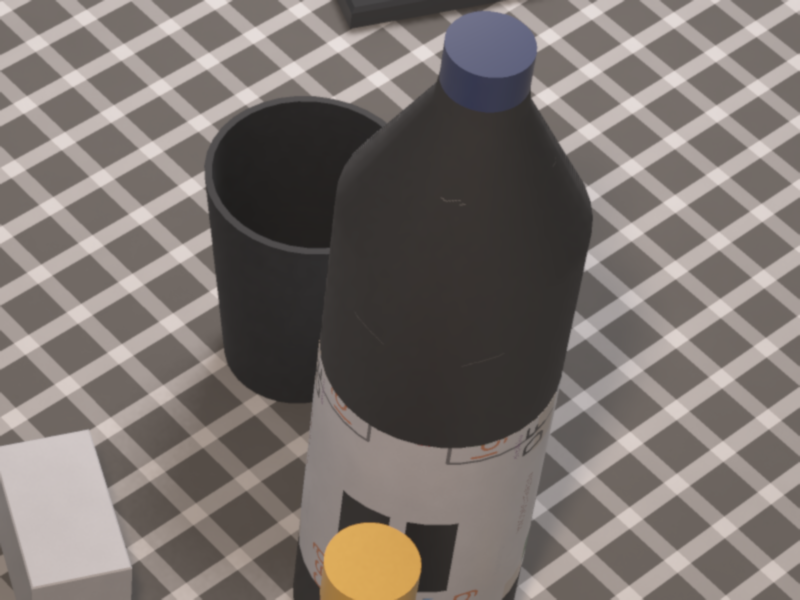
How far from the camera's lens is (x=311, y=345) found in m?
1.206

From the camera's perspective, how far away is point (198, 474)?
47.83 inches

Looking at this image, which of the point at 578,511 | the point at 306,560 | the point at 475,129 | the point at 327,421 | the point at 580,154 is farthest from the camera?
the point at 580,154

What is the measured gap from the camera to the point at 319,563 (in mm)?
1127

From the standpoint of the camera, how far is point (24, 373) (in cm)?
124.0

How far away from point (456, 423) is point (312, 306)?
167 mm

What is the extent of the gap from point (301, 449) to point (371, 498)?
16.0cm

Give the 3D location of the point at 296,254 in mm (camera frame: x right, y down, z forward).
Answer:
(-40, -18, 1151)

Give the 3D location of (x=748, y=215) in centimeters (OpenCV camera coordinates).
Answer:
(15.7, -3.8, 133.6)

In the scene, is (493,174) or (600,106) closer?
(493,174)

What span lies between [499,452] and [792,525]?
0.220 meters

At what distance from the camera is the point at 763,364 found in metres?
1.280

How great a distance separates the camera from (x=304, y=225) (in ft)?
4.099

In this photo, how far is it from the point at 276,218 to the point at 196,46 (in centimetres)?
15.9

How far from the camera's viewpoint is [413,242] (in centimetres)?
97.6

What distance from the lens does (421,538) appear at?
1.081 m

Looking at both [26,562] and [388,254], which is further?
[26,562]
